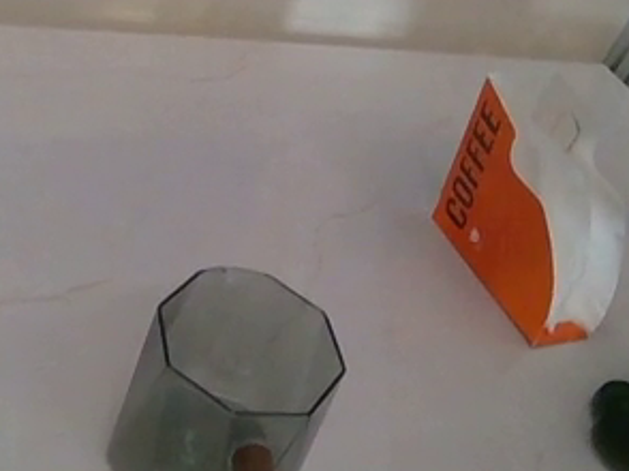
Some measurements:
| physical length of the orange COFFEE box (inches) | 7.0 |
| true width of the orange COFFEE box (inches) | 4.4 |
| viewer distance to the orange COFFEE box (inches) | 22.0 |
